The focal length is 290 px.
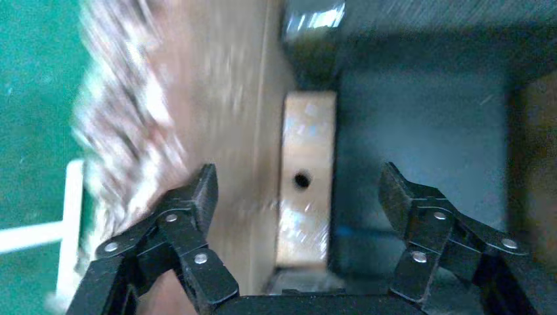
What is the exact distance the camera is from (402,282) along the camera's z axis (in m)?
0.081

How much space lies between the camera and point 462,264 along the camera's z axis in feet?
0.345

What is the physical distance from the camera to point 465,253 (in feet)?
0.337

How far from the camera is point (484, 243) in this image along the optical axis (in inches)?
3.84

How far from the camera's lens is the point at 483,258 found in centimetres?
9.8
